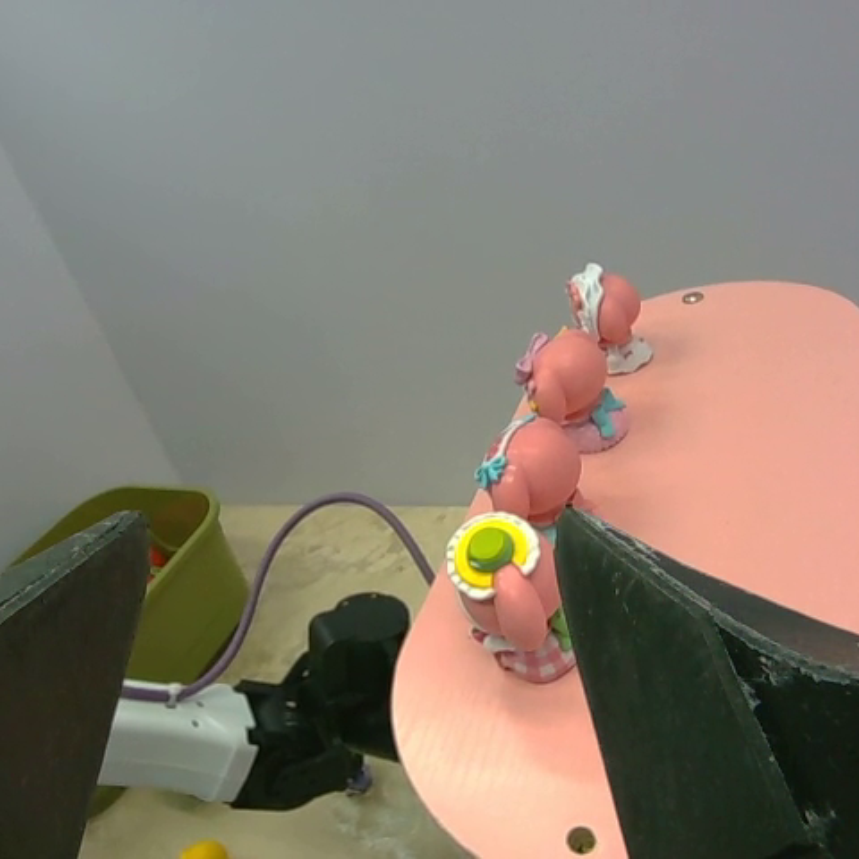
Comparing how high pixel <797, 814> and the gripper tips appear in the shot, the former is lower.
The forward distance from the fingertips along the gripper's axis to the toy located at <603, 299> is 22.2 cm.
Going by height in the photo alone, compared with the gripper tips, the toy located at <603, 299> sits higher.
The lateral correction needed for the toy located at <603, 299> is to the right.
